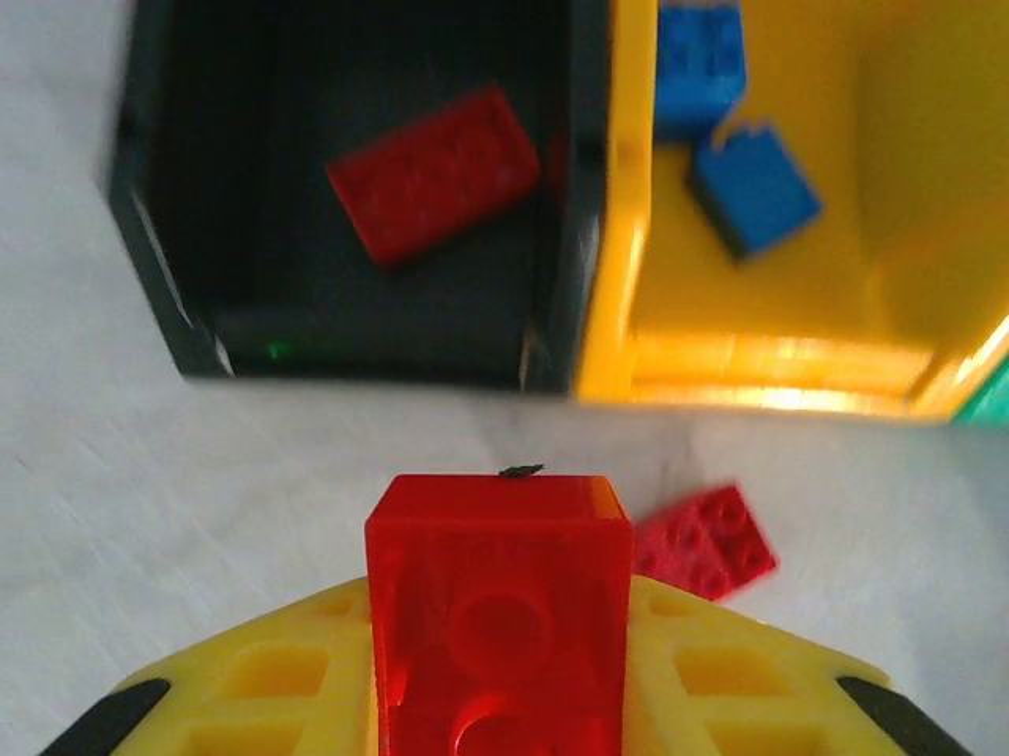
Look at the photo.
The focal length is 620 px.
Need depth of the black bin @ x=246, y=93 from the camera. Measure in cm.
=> 20.0 cm
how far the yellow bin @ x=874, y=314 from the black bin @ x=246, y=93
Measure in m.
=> 0.229 m
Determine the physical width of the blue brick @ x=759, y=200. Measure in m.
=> 0.034 m
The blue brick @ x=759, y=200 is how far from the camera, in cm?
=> 21.3 cm
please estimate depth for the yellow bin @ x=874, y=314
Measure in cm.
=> 22.0 cm
